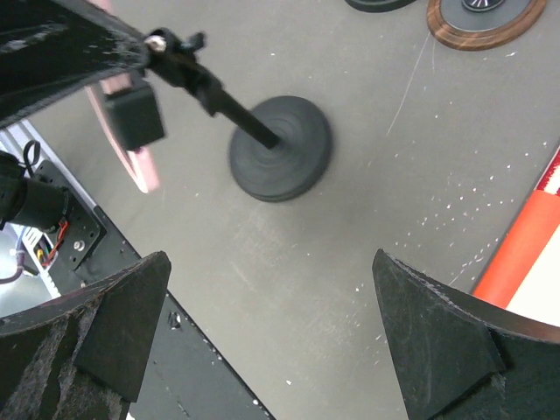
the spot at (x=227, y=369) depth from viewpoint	12.8 in.
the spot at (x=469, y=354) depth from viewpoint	3.0 in.
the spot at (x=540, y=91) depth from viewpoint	10.7 in.
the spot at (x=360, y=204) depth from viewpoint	12.3 in.
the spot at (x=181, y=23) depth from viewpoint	19.0 in.
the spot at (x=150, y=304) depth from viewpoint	5.0 in.
